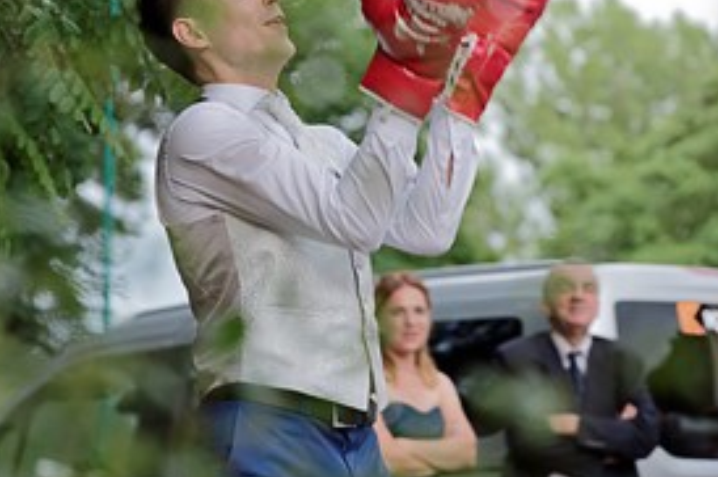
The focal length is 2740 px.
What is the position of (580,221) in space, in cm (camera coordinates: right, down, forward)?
(425, -33, 5238)

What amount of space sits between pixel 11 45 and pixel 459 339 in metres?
8.60

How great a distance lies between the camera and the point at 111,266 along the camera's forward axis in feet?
6.12

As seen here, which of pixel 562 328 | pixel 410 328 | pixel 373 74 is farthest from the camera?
pixel 562 328

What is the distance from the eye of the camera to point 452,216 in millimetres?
4346

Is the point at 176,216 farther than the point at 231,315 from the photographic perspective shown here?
Yes

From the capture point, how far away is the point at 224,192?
4589 millimetres

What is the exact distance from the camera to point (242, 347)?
1.97 m

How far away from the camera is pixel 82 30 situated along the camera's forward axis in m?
2.38

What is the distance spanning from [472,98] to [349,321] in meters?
0.45

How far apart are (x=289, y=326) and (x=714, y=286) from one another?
7.99m

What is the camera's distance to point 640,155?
177ft

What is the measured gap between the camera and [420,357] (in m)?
8.96

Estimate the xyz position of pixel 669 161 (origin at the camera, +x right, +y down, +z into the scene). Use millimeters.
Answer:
(5926, -1474, 52062)

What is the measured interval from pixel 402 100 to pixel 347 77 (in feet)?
6.75

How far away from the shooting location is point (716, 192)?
51.6 meters

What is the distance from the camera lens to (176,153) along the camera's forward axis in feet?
15.0

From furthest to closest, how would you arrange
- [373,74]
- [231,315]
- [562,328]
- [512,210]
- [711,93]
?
[512,210] > [711,93] > [562,328] > [373,74] > [231,315]

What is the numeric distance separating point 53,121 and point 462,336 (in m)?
8.05

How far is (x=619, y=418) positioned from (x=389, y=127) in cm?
561

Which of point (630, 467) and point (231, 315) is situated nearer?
point (231, 315)

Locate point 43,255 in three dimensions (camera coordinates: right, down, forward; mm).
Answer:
(-212, 11, 1843)

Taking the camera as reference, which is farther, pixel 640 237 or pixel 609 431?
pixel 640 237
